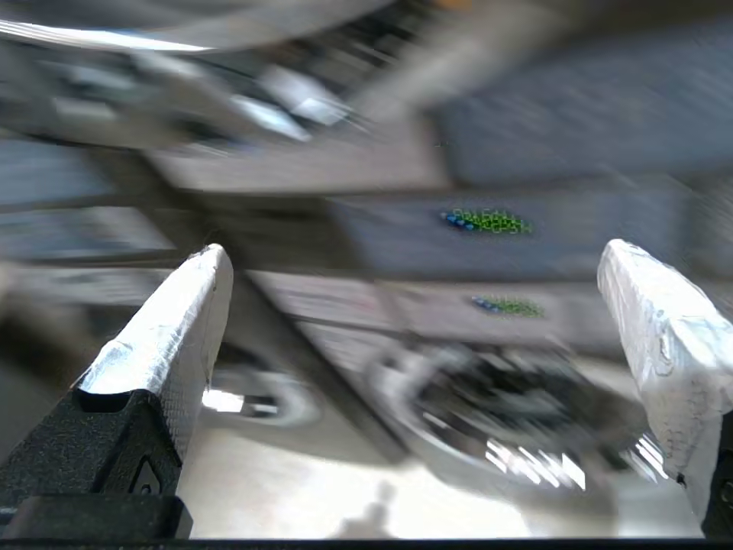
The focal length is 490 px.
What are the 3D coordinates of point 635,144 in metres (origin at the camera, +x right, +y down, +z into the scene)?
(0.173, -0.084, 0.316)

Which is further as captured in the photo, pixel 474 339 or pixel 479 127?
pixel 474 339

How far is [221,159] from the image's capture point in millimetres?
481

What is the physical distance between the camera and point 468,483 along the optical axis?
1220 millimetres

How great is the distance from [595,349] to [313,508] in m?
1.183

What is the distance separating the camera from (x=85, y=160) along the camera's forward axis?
1.912 ft

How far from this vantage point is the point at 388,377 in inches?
32.08

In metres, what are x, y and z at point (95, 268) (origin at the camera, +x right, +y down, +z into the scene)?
(-0.468, -0.011, 0.858)

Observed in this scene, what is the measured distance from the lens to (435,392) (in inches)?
31.65

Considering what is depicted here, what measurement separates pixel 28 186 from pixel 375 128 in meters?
0.565

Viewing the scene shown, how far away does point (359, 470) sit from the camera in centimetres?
146.4

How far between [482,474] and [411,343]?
2.002 feet

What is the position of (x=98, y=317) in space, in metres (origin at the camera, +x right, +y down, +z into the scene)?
(-0.603, 0.095, 1.120)

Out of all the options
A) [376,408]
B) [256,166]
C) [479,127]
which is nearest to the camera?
[479,127]

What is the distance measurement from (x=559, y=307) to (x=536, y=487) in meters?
0.711

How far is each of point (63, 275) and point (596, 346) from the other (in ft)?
3.059

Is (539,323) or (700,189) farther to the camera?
(539,323)

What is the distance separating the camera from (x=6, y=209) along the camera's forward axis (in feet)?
2.553

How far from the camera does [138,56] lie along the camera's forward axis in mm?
407

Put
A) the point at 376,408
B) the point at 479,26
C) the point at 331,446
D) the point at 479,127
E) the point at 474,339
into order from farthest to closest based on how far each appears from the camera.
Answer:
the point at 331,446, the point at 376,408, the point at 474,339, the point at 479,127, the point at 479,26

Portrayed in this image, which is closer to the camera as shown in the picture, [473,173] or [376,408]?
[473,173]

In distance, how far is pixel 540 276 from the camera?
0.455 m

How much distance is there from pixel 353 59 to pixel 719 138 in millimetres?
236
